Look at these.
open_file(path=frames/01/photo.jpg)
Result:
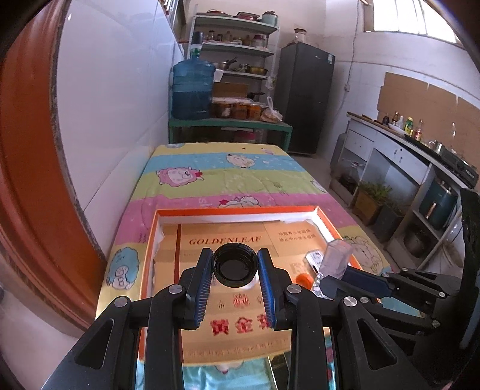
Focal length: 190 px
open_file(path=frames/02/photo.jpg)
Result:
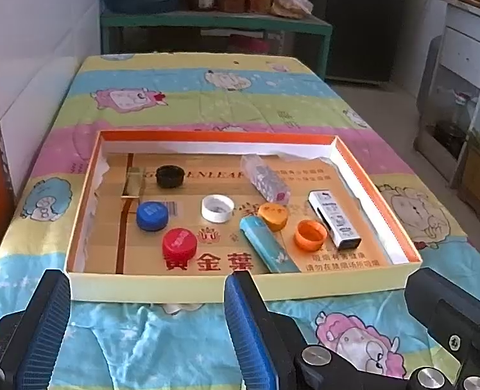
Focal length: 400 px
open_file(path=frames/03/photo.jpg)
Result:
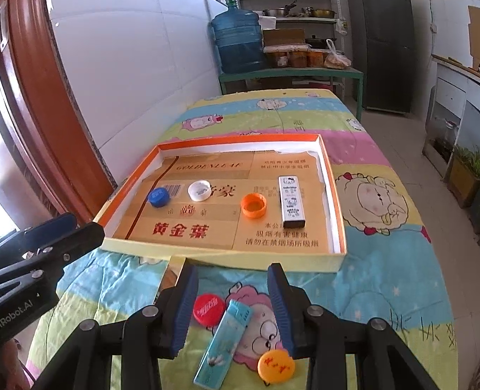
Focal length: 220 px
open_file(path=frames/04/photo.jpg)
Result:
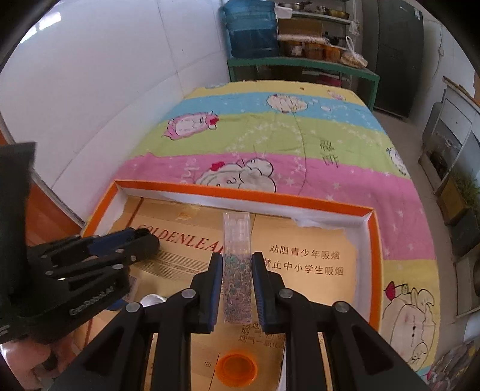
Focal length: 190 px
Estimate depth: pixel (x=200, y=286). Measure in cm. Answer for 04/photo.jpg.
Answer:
Around 8.7 centimetres.
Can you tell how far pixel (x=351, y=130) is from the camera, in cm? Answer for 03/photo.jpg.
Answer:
It's roughly 41.0 centimetres from the lens.
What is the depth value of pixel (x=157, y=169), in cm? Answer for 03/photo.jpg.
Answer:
Around 38.7 centimetres.
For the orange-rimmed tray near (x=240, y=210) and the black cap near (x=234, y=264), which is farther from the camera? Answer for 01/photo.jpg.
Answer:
The orange-rimmed tray, by depth.
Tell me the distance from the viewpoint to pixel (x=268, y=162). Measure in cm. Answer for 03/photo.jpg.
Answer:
It's 34.2 centimetres away.
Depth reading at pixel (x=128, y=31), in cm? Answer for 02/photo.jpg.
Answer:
Maybe 190.7 centimetres.
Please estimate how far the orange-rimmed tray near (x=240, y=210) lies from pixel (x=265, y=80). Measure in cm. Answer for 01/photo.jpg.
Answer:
Somewhere around 220.8 centimetres.
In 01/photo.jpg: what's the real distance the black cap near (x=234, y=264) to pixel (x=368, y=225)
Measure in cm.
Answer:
Best guess: 149.3 centimetres.
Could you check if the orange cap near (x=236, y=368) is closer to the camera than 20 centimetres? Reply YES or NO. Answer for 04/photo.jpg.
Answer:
YES
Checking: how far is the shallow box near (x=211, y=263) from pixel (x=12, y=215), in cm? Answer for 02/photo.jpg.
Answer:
Looks like 23.0 centimetres.
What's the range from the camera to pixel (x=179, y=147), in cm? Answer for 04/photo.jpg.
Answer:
It's 27.8 centimetres away.
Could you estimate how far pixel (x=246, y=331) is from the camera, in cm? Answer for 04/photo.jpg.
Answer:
I'd say 12.1 centimetres.
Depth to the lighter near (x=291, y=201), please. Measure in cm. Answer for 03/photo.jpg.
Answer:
25.1 centimetres.
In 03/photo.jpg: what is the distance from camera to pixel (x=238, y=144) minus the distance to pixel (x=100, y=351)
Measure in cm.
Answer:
Looks like 31.9 centimetres.
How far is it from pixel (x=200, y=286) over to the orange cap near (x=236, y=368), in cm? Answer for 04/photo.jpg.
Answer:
My estimate is 8.5 centimetres.
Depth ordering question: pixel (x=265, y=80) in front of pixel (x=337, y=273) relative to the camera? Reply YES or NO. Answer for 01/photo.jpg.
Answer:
NO
